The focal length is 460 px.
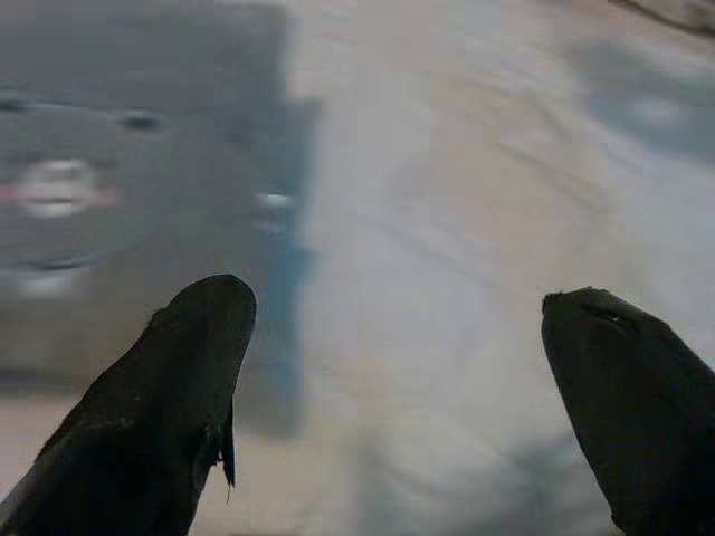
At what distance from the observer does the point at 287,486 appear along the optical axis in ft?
0.835

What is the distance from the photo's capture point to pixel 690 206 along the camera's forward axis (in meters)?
0.298

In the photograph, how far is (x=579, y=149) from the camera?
1.104ft

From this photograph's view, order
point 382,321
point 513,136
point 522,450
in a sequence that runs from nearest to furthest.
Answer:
point 522,450 → point 382,321 → point 513,136

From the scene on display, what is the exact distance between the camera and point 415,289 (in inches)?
11.64

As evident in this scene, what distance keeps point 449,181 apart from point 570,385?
0.873 feet

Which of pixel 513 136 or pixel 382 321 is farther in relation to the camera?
pixel 513 136

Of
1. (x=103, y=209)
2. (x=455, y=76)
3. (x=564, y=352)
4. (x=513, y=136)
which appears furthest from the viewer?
(x=455, y=76)

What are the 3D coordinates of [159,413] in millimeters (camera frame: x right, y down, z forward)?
(-27, 19, 61)

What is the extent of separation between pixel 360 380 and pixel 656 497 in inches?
8.42

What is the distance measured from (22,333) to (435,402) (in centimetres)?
20.3

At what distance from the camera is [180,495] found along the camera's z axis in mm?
66

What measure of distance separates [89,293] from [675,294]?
0.310 metres

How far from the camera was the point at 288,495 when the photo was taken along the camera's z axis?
253 millimetres

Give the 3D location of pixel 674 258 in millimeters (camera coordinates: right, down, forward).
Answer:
(193, -6, 282)

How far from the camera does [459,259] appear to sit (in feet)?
0.995

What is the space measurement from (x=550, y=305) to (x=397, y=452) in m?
0.183

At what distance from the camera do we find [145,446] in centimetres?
5.9

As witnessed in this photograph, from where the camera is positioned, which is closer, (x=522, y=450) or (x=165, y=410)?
(x=165, y=410)

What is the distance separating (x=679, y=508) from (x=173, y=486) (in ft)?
0.228

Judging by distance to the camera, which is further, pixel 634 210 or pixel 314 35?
pixel 314 35

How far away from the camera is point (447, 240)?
12.29 inches

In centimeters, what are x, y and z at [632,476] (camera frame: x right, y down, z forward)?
(4.1, 3.2, 7.0)
